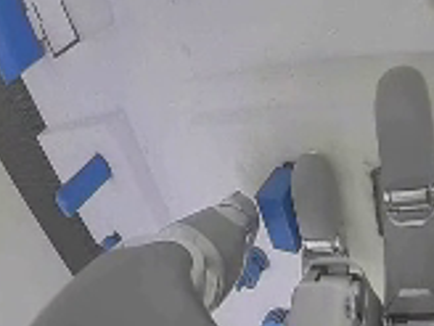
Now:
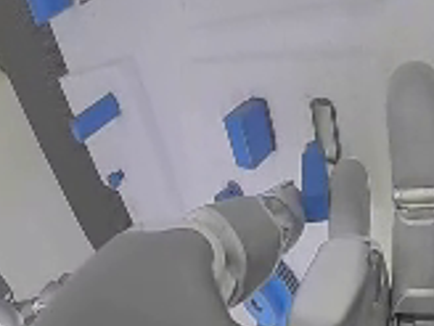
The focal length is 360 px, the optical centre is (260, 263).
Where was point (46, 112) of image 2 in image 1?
[29, 174]
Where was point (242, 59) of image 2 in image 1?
[272, 117]
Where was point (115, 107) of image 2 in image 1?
[106, 171]
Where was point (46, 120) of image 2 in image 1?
[30, 182]
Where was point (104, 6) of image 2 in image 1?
[83, 56]
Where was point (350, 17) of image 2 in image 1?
[433, 67]
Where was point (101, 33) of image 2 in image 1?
[82, 86]
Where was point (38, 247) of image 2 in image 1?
[30, 298]
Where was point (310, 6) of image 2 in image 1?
[377, 52]
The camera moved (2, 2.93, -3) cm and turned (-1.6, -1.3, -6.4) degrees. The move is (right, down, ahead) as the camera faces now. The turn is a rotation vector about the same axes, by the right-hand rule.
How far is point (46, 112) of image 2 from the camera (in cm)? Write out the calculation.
Same point in image 1: (29, 174)
Lens distortion: too large to triangulate
Depth ~ 46.2 cm
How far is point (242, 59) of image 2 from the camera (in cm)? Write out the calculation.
Same point in image 1: (272, 117)
Lens distortion: too large to triangulate
Depth ~ 15.3 cm
